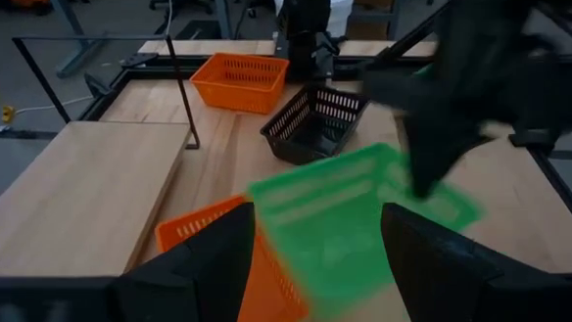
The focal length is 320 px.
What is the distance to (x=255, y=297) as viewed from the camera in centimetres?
33.6

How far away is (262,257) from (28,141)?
84.90 inches

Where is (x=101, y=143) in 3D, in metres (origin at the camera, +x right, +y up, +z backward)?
(-0.268, 0.026, -0.465)

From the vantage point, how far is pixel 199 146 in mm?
515

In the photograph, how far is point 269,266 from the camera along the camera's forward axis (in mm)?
359

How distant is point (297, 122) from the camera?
0.533 m

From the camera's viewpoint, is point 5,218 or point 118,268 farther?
point 5,218

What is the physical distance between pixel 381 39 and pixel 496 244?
218.1cm

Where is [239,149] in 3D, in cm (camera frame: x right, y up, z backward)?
(-7.4, 1.9, -50.9)

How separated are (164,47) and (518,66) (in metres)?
0.748

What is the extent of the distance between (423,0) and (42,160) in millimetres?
3755

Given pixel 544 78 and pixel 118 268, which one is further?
pixel 118 268

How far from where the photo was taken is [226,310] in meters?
0.076

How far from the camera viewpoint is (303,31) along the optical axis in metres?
0.582

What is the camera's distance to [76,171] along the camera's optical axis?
423mm

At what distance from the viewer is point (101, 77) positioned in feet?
2.134

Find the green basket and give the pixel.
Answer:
[357, 229]

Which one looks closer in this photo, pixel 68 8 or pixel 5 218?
pixel 5 218
